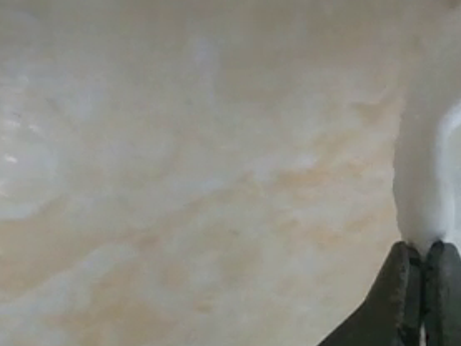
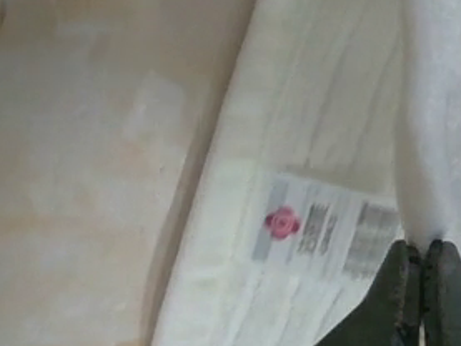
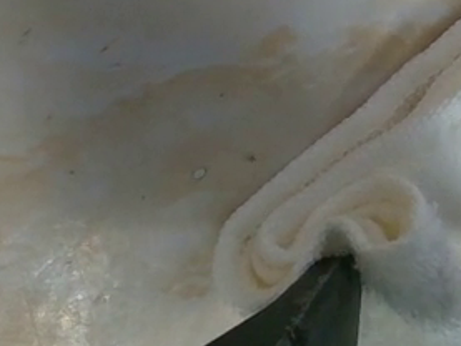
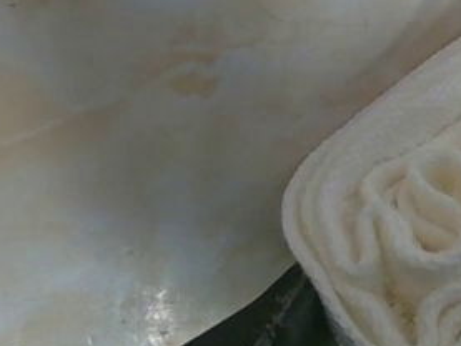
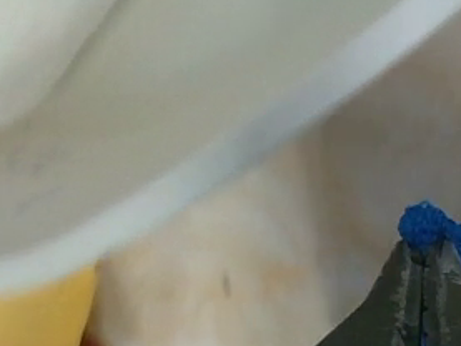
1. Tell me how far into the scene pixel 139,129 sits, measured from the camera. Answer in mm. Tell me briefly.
Approximately 228 mm.
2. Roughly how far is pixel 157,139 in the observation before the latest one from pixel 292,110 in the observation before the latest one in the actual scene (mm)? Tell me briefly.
Around 23 mm.
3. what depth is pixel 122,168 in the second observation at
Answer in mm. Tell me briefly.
195 mm from the camera.
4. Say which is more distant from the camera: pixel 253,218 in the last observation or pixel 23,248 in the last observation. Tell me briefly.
I think pixel 253,218 in the last observation.
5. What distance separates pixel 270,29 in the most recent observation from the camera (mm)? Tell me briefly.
Pixel 270,29 in the most recent observation sits about 222 mm away.
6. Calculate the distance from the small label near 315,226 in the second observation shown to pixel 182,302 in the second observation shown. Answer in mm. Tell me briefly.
approx 44 mm
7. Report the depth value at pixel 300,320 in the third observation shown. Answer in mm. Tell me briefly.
Estimated at 102 mm.
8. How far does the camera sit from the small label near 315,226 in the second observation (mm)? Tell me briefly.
It's 222 mm away.
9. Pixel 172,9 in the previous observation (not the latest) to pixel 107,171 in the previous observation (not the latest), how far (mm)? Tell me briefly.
Estimated: 28 mm.
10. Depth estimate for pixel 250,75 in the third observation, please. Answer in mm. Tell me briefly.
I'd estimate 119 mm.
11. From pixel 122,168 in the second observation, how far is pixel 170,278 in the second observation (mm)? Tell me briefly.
Roughly 37 mm.
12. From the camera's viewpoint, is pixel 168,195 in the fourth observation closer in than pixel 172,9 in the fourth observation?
no
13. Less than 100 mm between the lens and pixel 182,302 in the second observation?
no
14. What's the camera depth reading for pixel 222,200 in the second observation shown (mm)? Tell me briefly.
That's 208 mm.
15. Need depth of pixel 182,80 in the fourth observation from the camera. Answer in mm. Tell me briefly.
Roughly 114 mm.
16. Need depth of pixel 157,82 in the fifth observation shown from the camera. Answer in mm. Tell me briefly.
Looks like 234 mm.
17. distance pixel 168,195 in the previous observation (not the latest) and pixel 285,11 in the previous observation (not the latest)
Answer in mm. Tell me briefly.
That's roughly 37 mm.
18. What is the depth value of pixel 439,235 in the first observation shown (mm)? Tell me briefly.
Estimated at 141 mm.
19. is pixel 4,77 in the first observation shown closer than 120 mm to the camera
no
